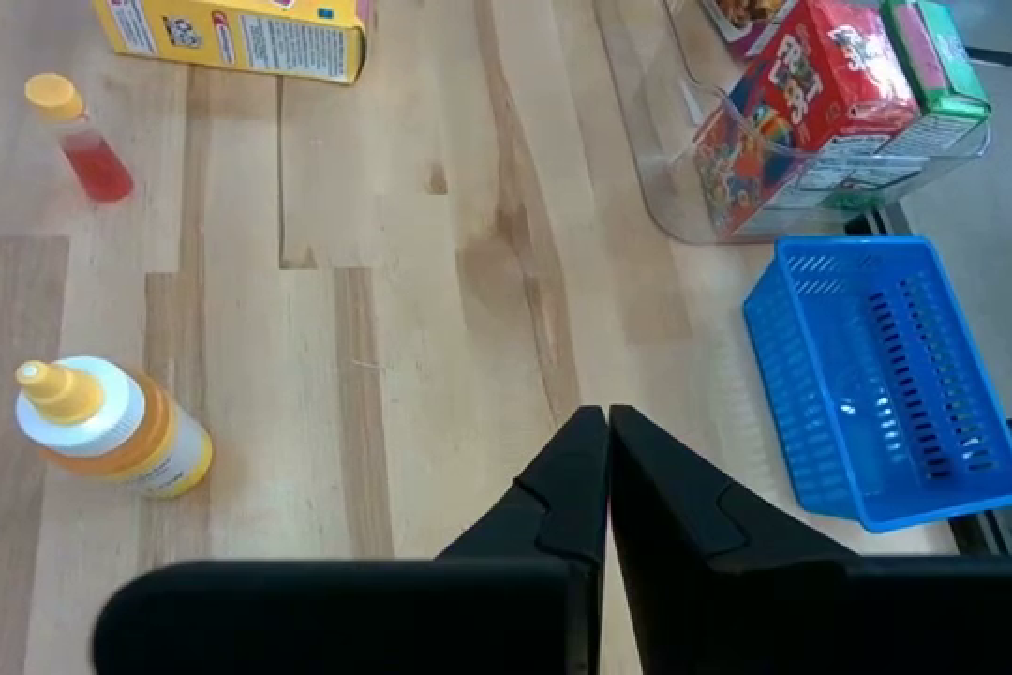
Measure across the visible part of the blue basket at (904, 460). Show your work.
Physical size ~ 11.5 cm
Edge pixels: (772, 407), (974, 350)
Size in pixels = sqrt((974 - 772)**2 + (407 - 350)**2) = 210 px
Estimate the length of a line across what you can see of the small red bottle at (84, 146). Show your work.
Physical size ~ 6.4 cm
Edge pixels: (40, 75), (117, 199)
Size in pixels = sqrt((117 - 40)**2 + (199 - 75)**2) = 146 px
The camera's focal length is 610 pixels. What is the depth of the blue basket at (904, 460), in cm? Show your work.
Distance from the camera = focal length * physical size / size in pixels = 610 * 11.5 / 210 = 33.4 cm
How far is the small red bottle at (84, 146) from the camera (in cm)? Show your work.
Distance from the camera = focal length * physical size / size in pixels = 610 * 6.4 / 146 = 26.7 cm
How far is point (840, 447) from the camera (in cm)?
29.6
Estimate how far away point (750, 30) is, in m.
0.444
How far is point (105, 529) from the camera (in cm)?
24.2
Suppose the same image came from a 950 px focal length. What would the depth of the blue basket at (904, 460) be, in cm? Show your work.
Distance from the camera = focal length * physical size / size in pixels = 950 * 11.5 / 210 = 52.0 cm
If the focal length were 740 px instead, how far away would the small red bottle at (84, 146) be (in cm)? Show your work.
Distance from the camera = focal length * physical size / size in pixels = 740 * 6.4 / 146 = 32.4 cm
